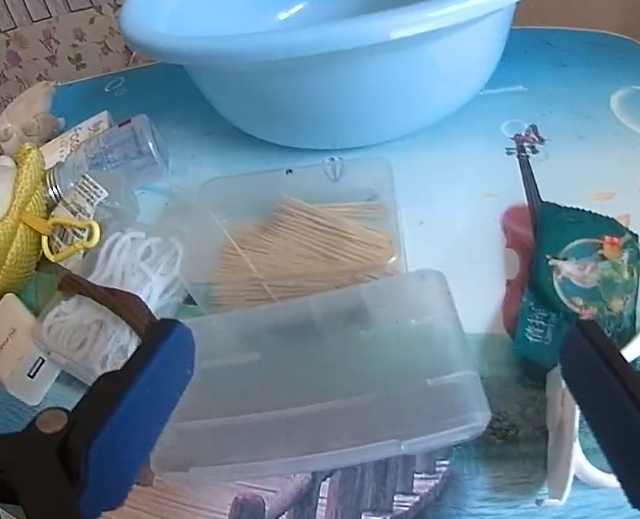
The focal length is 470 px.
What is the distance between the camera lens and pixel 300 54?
15.1 centimetres

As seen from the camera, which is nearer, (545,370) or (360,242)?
(545,370)

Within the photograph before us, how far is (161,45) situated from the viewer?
17.3 cm

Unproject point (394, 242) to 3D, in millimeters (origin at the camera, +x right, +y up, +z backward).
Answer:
(32, 7, -196)

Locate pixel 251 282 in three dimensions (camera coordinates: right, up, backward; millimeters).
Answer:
(-30, -10, -200)

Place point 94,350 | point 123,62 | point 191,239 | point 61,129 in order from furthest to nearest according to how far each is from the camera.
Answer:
1. point 123,62
2. point 61,129
3. point 191,239
4. point 94,350

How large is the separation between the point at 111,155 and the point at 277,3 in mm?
177

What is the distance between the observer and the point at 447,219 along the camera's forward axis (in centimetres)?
20.8

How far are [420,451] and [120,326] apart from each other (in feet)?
0.401

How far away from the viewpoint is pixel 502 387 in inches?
6.27

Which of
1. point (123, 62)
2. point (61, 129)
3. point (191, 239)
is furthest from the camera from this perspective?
point (123, 62)

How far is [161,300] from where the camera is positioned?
19.4 cm

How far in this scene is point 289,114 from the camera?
213mm

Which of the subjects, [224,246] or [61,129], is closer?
[224,246]

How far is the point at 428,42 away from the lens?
0.172 metres

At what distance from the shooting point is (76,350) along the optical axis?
176mm

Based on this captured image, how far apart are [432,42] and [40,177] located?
0.207 metres

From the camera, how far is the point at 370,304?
159mm

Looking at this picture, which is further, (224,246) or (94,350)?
(224,246)

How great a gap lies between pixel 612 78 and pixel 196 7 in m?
0.283

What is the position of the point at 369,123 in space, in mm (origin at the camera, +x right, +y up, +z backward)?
(23, 66, -217)

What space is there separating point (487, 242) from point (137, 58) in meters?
1.009

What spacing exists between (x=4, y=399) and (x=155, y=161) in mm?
163
